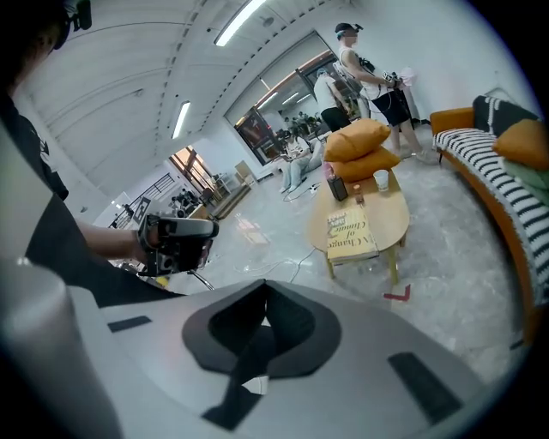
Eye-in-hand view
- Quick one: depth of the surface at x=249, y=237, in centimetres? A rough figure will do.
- Estimated at 206 cm.
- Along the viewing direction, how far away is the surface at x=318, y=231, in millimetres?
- Roughly 628 mm from the viewpoint.
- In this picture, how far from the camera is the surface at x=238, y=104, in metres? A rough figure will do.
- Close to 3.06 m.
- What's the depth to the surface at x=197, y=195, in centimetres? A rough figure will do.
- I'd estimate 464 cm.
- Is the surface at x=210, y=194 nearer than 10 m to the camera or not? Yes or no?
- yes
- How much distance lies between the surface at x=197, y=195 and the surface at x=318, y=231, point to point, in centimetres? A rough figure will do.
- 512 cm or so.
